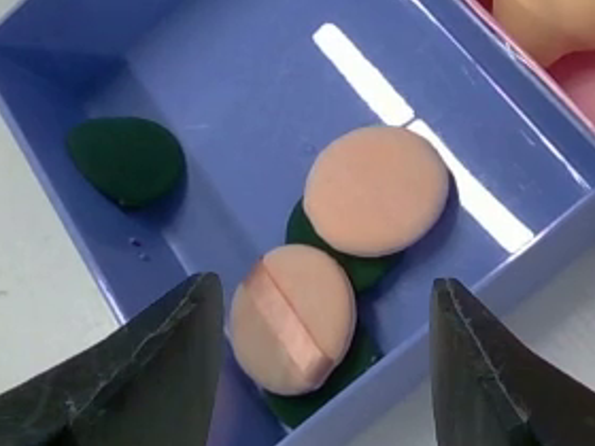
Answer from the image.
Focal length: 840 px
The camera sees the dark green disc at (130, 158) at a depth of 14.6 in.
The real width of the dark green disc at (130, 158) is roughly 1.9 in.
